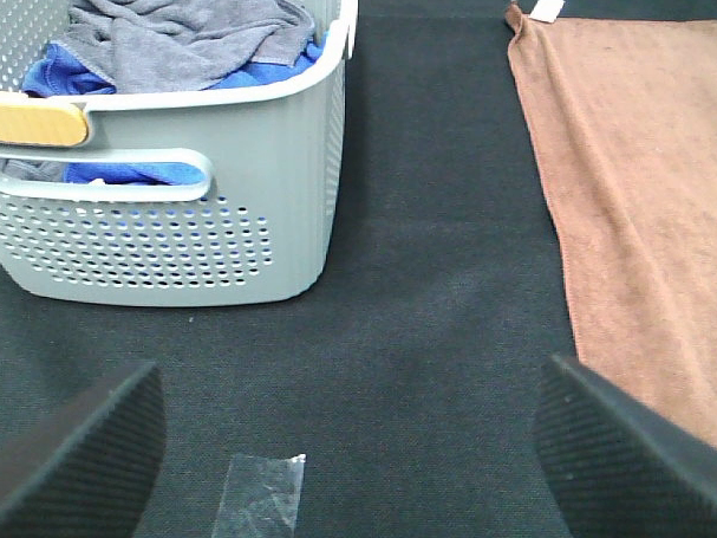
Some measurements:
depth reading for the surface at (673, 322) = 41.9 centimeters.
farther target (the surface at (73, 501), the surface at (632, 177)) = The surface at (632, 177).
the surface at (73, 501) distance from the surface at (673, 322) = 42.5 centimeters.
